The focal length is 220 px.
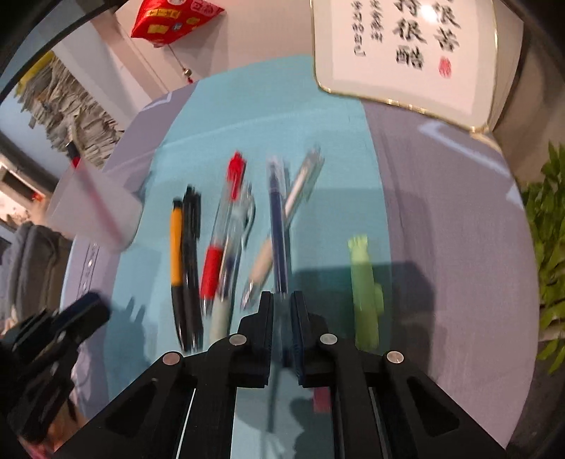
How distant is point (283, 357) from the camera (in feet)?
0.391

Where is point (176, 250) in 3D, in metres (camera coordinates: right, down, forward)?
(-0.083, 0.007, 0.158)

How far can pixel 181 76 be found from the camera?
0.464 meters

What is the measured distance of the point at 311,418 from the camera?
0.100 metres

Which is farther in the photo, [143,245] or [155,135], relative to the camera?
[155,135]

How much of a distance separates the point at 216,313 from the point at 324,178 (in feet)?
0.405

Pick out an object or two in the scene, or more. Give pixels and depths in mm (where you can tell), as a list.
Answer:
- dark blue pen [279,233]: 143 mm
- green cactus-shaped pen [364,282]: 116 mm
- plant [547,230]
- red pen [215,261]: 148 mm

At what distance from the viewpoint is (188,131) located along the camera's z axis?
23.3 cm

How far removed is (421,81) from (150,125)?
390 millimetres

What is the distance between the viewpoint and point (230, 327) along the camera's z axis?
0.135 metres

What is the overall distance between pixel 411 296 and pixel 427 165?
0.342ft

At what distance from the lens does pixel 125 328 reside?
0.155 metres

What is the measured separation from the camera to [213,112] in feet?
0.769

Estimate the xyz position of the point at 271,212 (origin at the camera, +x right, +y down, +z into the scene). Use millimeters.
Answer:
(-7, -20, 151)

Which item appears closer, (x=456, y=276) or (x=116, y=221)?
(x=456, y=276)

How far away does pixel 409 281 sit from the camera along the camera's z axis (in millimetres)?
116

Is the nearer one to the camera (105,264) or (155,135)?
(105,264)

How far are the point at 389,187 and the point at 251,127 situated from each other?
14.6 centimetres
